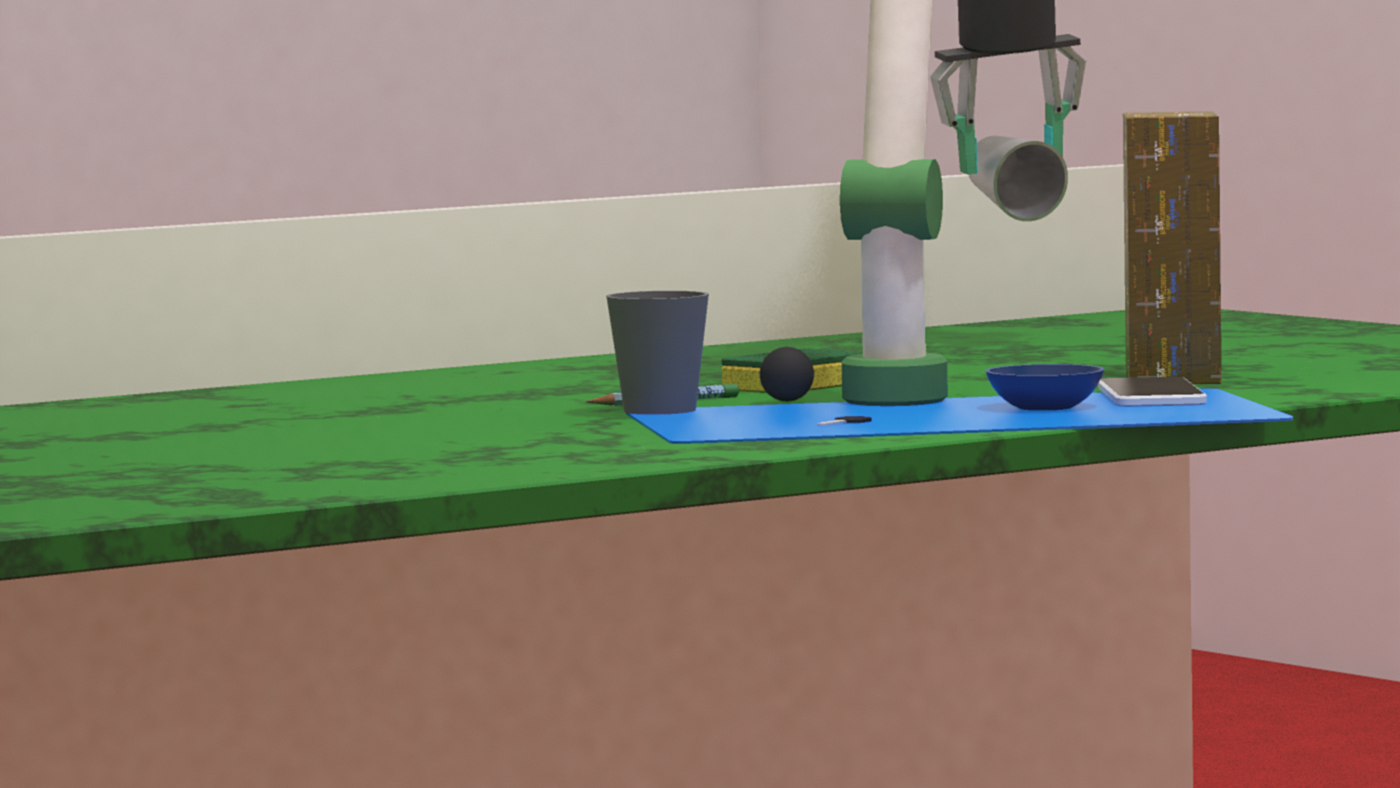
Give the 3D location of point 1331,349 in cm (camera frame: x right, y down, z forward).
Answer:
(53.5, -3.8, 444.4)

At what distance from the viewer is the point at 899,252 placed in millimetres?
4035

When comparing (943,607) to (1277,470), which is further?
(1277,470)

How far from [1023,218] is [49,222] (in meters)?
2.983

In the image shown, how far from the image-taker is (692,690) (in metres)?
4.615

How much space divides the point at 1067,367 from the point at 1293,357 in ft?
1.341

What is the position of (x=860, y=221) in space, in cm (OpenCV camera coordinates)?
(12.4, -13.3, 403.4)

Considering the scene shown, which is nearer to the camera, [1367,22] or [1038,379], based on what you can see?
[1038,379]

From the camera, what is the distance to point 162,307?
14.035 feet

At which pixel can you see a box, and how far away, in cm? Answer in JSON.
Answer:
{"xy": [1172, 245], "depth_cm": 416.5}

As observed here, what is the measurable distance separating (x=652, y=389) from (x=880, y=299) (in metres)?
0.193

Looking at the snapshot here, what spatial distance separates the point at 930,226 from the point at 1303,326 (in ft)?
2.395

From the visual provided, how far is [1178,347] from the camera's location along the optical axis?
4.173 metres

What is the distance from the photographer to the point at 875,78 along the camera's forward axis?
159.64 inches

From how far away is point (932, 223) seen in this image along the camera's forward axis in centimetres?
403.9

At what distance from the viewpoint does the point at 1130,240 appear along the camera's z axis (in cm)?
416.5

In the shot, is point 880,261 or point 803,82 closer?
point 880,261

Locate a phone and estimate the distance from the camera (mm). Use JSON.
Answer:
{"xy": [1152, 391], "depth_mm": 4024}

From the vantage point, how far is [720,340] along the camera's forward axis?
460.6 cm
